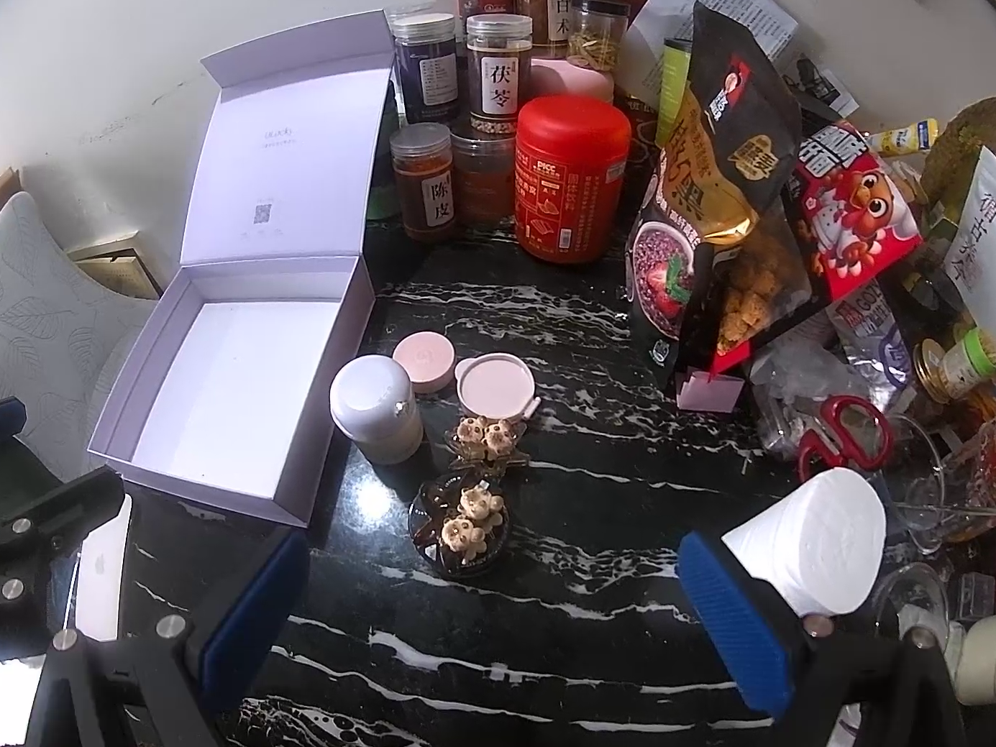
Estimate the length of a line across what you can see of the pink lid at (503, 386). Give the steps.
Physical size: about 6.1 cm
Edge pixels: (456, 386), (535, 386)
Size in the image = 535 - 456 = 79 px
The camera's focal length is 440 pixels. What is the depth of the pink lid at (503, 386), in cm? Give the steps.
Depth = focal length * physical size / size in the image = 440 * 6.1 / 79 = 34.0 cm
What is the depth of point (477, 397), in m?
0.334
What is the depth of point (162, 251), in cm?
73.1
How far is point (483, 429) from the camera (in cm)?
29.7
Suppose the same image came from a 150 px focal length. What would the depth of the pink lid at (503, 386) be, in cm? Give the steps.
Depth = focal length * physical size / size in the image = 150 * 6.1 / 79 = 11.6 cm
